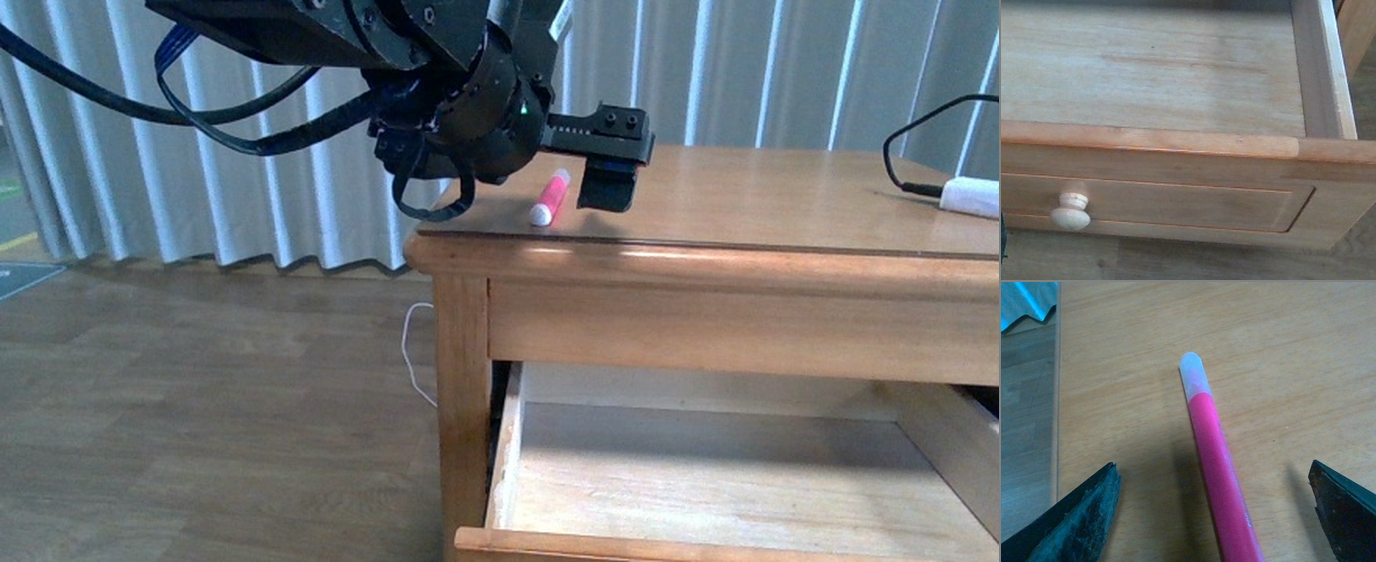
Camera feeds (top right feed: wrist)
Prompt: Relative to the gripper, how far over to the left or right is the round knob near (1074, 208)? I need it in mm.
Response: Left 54 millimetres

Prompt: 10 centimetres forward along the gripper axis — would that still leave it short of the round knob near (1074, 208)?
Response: Yes

